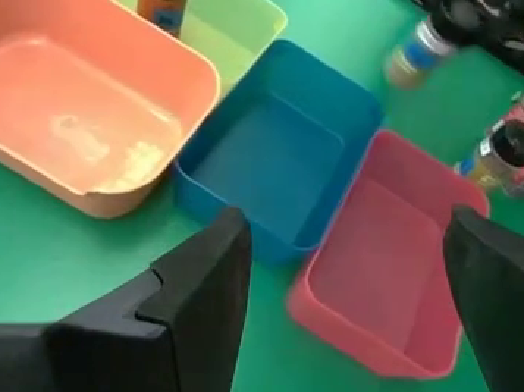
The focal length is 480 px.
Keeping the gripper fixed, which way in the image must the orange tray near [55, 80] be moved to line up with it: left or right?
Right.
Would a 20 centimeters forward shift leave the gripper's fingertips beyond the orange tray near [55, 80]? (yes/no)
No.
